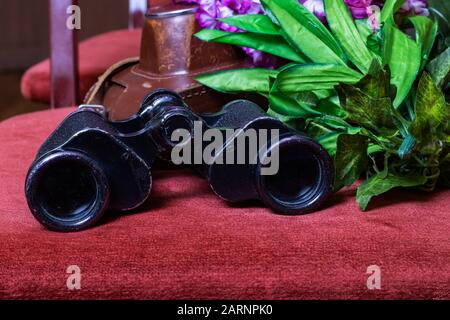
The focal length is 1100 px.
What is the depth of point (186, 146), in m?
0.665
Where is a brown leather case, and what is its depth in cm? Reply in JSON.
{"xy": [167, 66], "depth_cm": 75.4}
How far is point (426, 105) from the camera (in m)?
0.638
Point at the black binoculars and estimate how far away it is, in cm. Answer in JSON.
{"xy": [175, 138], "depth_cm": 66.2}
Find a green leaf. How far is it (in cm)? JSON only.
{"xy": [253, 42], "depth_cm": 71.9}
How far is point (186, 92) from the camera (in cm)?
73.6
